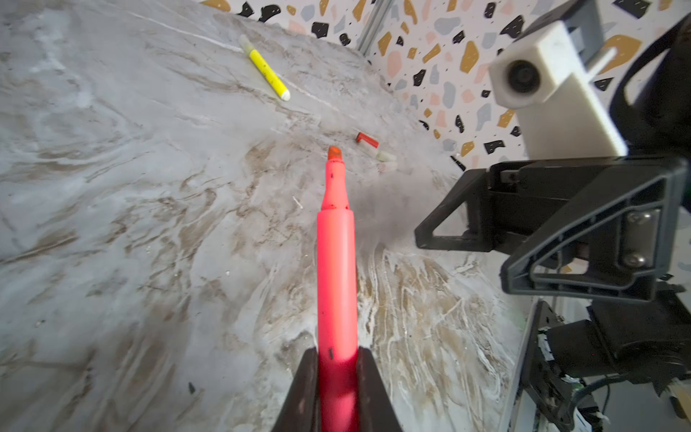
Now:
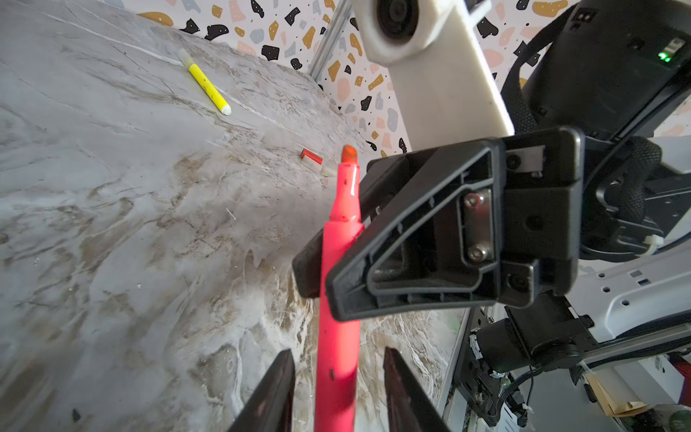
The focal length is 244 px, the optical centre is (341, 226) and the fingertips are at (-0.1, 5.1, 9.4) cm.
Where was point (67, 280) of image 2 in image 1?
[172, 266]
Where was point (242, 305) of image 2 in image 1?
[314, 293]
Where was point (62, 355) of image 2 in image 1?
[176, 334]
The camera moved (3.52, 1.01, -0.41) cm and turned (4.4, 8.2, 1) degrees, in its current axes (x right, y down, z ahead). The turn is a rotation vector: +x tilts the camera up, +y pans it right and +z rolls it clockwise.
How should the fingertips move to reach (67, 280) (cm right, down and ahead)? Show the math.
In image 1: (172, 266)
Lens distortion: small
Corrected for the turn = (172, 266) rotated by (-4.4, -8.2, -1) degrees = (111, 296)
Parallax in x = 111 - 67 = 44 px
Pixels from centre = 111 - 341 = -230 px
Depth = (focal length × move right - pixels from centre × move ahead) / parallax = (244 × 3.52 - (-230) × (-0.41)) / 44 = (858.88 - 94.3) / 44 = 764.58 / 44 = 17.4 cm
Right of the camera ≈ -19.6 cm
Down from the camera ≈ 3.6 cm
From the fingertips = (right, down, depth) - fingertips = (-19.6, 3.6, 17.4) - (-0.1, 5.1, 9.4) = (-19.5, -1.5, 8.0) cm
Between the fingers? no
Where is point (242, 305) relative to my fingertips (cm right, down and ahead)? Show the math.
In image 1: (314, 293)
Lens distortion: small
Corrected for the turn = (314, 293) rotated by (-4.4, -8.2, -1) degrees = (278, 317)
Parallax in x = 278 - 242 = 36 px
Pixels from centre = 278 - 341 = -63 px
Depth = (focal length × move right - pixels from centre × move ahead) / parallax = (244 × 3.52 - (-63) × (-0.41)) / 36 = (858.88 - 25.83) / 36 = 833.05 / 36 = 23.1 cm
Right of the camera ≈ -9.4 cm
Down from the camera ≈ 6.9 cm
From the fingertips = (right, down, depth) - fingertips = (-9.4, 6.9, 23.1) - (-0.1, 5.1, 9.4) = (-9.3, 1.8, 13.7) cm
Between the fingers? no
